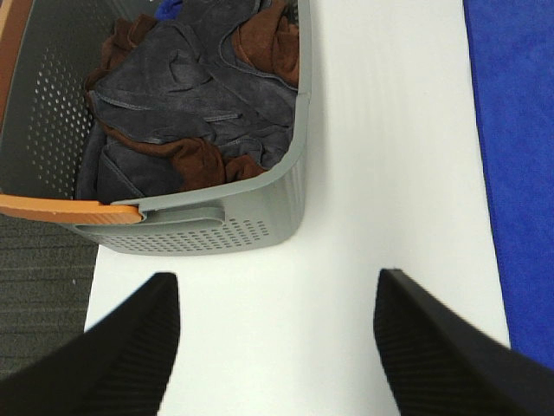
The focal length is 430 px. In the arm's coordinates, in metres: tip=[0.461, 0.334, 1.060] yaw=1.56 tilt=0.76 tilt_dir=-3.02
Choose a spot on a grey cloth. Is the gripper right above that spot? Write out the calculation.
Grey cloth: at (182, 86)
Going straight down, the gripper lands at: (307, 346)
Offset right in the image ≈ -0.139 m
Offset up in the image ≈ 0.283 m
Image right, in the arm's axes = (cos(yaw), sin(yaw)) = (cos(1.56), sin(1.56)) = (0.011, 1.000)
Image up, in the arm's axes = (-sin(yaw), cos(yaw)) = (-1.000, 0.011)
Move = offset right * image right + offset up * image up = -0.139 * (0.011, 1.000) + 0.283 * (-1.000, 0.011) = (-0.285, -0.136) m
New position = tip + move = (0.461, 0.334) + (-0.285, -0.136) = (0.176, 0.198) m
Length of the move = sqrt((-0.285)^2 + (-0.136)^2) = 0.316 m
Lined up (within 0.02 m)? 0.316 >= 0.02, so no
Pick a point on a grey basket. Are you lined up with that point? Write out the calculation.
Grey basket: at (254, 212)
Going straight down, the gripper lands at: (307, 346)
Offset right in the image ≈ -0.037 m
Offset up in the image ≈ 0.098 m
Image right, in the arm's axes = (cos(yaw), sin(yaw)) = (cos(1.56), sin(1.56)) = (0.011, 1.000)
Image up, in the arm's axes = (-sin(yaw), cos(yaw)) = (-1.000, 0.011)
Move = offset right * image right + offset up * image up = -0.037 * (0.011, 1.000) + 0.098 * (-1.000, 0.011) = (-0.098, -0.036) m
New position = tip + move = (0.461, 0.334) + (-0.098, -0.036) = (0.363, 0.298) m
Length of the move = sqrt((-0.098)^2 + (-0.036)^2) = 0.104 m
Lined up (within 0.02 m)? 0.104 >= 0.02, so no
